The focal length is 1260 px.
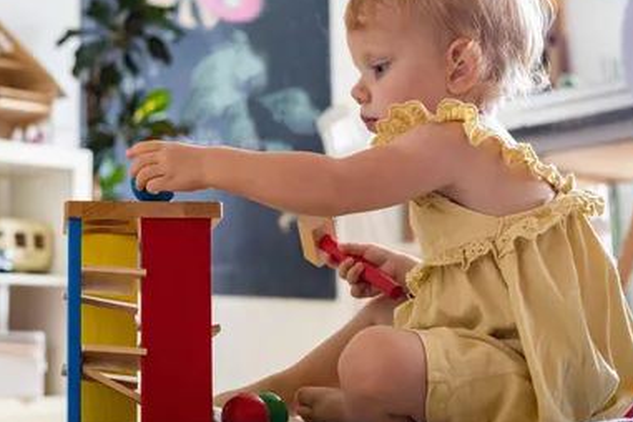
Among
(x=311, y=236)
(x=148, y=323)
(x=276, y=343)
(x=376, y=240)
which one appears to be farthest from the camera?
(x=276, y=343)

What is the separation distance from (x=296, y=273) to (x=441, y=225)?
2.60 meters

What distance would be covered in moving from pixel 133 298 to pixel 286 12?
2.84m

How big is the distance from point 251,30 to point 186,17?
24 centimetres

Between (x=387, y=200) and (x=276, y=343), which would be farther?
(x=276, y=343)

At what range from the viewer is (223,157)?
118 centimetres

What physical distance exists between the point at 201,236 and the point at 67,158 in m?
1.98

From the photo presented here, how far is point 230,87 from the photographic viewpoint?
3.81 m

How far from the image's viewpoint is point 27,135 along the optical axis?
3237 mm

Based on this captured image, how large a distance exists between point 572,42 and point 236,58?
1.04 meters

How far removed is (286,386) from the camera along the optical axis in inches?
58.3

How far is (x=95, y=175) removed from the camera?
10.6ft

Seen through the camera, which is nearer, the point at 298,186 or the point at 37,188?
the point at 298,186

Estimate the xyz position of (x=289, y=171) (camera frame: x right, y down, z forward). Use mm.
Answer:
(-25, -37, 1187)

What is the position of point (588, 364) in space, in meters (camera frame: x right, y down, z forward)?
(0.27, 0.15, 1.25)

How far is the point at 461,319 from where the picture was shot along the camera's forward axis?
127cm

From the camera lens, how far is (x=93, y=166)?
3.24 meters

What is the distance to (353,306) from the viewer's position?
150 inches

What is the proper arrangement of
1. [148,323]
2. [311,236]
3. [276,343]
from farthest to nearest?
[276,343]
[311,236]
[148,323]

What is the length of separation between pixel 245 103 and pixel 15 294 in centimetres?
100

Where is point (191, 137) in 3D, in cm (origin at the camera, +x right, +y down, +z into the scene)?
(-37, -22, 369)

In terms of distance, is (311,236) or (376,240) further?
(376,240)

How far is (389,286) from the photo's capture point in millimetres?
1434
